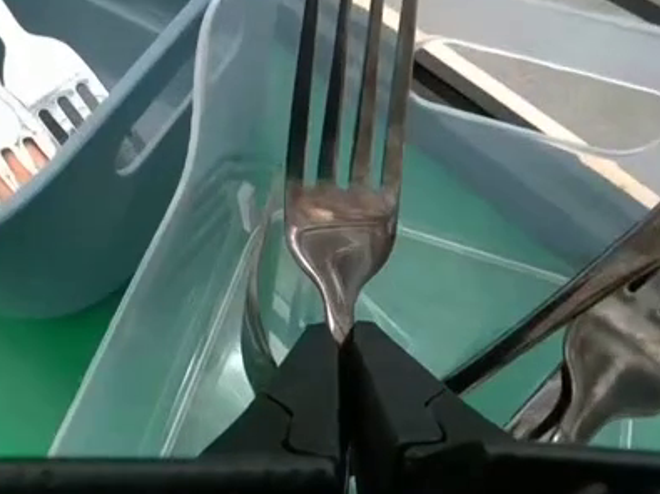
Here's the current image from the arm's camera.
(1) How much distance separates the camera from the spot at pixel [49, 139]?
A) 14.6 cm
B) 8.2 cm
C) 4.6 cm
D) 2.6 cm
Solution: A)
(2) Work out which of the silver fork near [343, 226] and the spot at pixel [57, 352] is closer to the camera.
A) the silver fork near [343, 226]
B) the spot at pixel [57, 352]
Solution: A)
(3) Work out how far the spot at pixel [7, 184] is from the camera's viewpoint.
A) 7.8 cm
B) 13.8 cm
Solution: B)
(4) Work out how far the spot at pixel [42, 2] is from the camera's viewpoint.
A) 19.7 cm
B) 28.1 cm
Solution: A)
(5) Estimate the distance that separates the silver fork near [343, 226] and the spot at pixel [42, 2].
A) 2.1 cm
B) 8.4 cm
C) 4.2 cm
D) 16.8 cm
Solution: D)
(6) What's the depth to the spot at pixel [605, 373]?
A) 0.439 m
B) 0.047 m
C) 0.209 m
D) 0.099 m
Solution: D)
